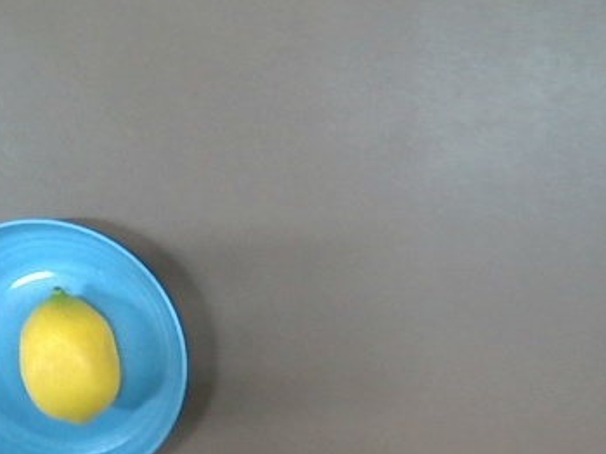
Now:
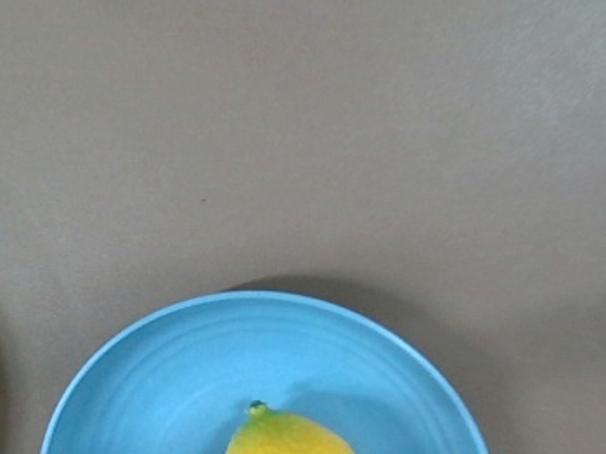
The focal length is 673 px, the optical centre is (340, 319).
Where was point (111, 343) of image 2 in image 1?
out of view
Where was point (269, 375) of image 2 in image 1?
[73, 275]
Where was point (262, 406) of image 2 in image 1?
[60, 290]
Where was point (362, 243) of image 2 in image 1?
[145, 209]
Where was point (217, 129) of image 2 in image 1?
[69, 121]
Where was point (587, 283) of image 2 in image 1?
[272, 262]
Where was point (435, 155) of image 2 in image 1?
[196, 167]
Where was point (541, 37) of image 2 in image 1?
[267, 114]
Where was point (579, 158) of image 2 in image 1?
[278, 188]
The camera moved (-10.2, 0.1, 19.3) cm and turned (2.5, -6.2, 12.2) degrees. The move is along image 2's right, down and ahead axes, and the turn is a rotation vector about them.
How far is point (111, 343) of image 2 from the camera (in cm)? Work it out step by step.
Match in image 1: out of view, so can't triangulate
Depth ≈ 26.0 cm
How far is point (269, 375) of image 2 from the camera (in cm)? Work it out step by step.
Match in image 1: (73, 275)
Lens distortion: small
With the camera's turn undone = (73, 275) rotated by (-2.5, 6.2, -12.2) degrees = (154, 353)
Disparity in x = 154 - 269 = -115 px
Pixels from centre = 154 - 340 = -186 px
Depth = (focal length × move right - pixels from centre × move ahead) / disparity = (673 × (-10.2) - (-186) × 19.3) / (-115) = (-6864.6 - (-3589.8)) / (-115) = -3274.8 / (-115) = 28.5 cm
